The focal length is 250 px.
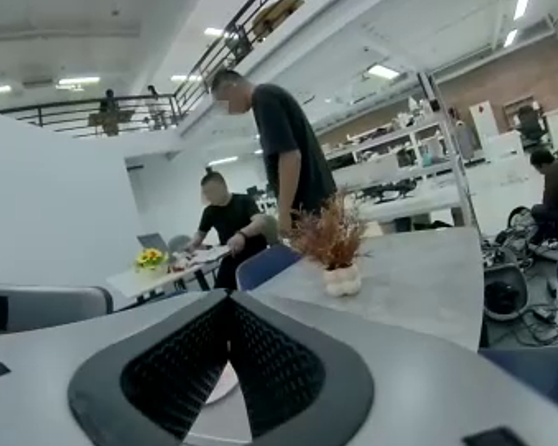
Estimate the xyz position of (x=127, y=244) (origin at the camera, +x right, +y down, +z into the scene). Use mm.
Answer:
(-1831, 326, 2737)

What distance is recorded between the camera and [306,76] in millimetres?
3706

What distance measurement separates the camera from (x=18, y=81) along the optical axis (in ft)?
11.773

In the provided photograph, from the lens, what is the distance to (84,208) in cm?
233.9

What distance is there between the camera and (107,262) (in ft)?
8.312

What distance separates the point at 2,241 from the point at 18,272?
14.65 inches

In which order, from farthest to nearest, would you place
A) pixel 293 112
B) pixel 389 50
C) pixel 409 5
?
pixel 389 50, pixel 409 5, pixel 293 112

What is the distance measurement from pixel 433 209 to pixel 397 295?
2.189m

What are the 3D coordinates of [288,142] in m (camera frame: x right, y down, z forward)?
(0.048, -0.335, 1.018)

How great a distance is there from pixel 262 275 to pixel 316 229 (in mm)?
399

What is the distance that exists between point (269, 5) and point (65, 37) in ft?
15.883

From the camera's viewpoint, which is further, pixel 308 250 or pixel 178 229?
pixel 178 229

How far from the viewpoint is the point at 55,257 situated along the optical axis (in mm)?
2065

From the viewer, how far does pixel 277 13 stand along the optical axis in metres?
2.721

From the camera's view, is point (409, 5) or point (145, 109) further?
point (145, 109)

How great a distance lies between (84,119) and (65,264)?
3.188m

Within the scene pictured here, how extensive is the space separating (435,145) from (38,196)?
13.860ft

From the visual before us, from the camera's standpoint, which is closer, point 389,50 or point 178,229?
point 389,50

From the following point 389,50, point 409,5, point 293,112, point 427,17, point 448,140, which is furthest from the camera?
point 389,50

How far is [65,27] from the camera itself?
303.0 centimetres

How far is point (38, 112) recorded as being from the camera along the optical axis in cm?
288.3

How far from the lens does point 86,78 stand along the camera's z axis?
15.180ft

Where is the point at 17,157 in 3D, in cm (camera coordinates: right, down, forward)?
(-279.4, -58.1, 172.3)
